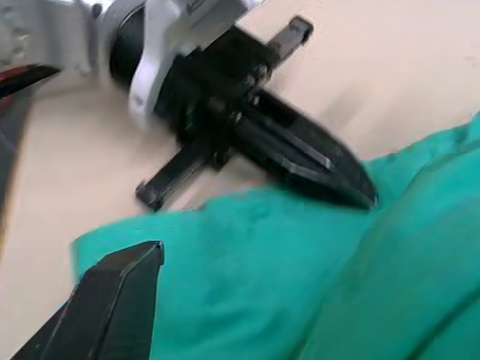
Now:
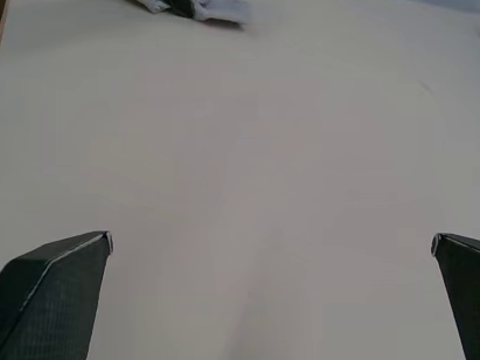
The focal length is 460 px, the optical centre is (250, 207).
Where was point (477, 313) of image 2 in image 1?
on the gripper
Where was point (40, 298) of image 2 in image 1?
on the gripper
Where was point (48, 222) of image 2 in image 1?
hidden
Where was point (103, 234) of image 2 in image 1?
on the gripper
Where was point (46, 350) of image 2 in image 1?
on the gripper
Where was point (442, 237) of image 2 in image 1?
on the gripper
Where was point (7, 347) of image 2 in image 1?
on the gripper
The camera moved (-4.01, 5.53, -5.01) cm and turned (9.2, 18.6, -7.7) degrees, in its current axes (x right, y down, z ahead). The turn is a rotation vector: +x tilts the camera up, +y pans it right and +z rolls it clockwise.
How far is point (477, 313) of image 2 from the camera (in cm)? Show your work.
In image 1: it moves with the camera, so can't triangulate
Estimated depth ≈ 8.5 cm
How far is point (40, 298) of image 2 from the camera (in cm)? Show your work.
In image 1: it moves with the camera, so can't triangulate
Estimated depth ≈ 6.7 cm
